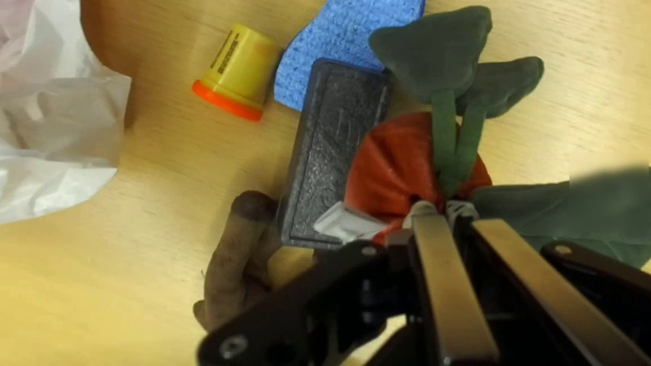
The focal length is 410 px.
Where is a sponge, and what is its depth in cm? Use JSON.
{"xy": [348, 22], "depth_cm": 26.3}
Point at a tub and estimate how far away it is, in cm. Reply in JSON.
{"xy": [244, 67], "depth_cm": 27.9}
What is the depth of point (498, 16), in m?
0.288
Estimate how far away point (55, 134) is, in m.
0.254
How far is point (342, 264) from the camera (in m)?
0.110
